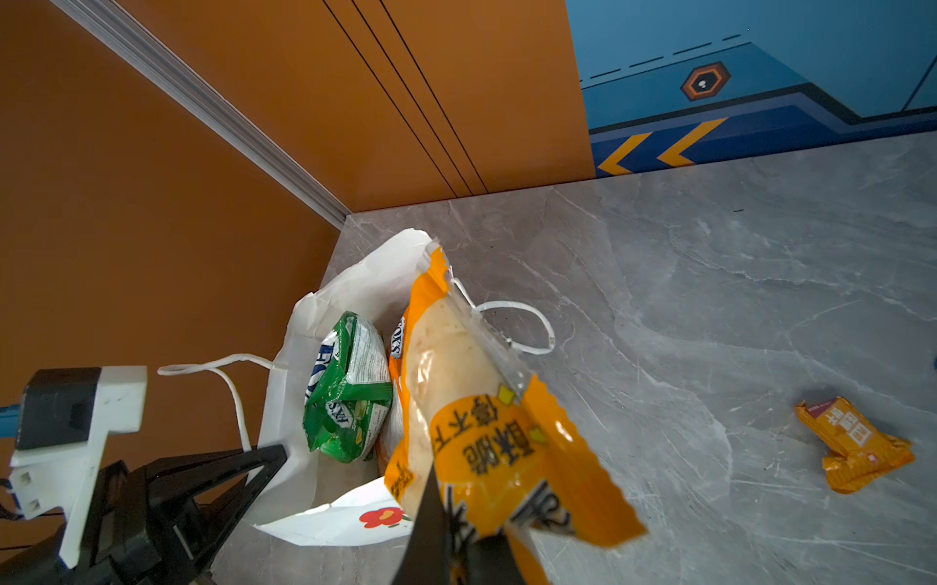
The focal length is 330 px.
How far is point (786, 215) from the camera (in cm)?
39.1
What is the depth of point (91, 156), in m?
0.489
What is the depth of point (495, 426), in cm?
7.6
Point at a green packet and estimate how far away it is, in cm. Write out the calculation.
Pixel: (349, 393)
Opposite edges: (311, 375), (391, 402)
Span in pixels = √((391 - 311)² + (402 - 375)²) = 84 px
Actual span ≈ 7.2 cm
Distance from the camera = focal length × actual span / span in pixels = 330 × 7.2 / 84 = 28.3 cm
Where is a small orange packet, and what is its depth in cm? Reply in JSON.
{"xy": [834, 423], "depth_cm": 28.7}
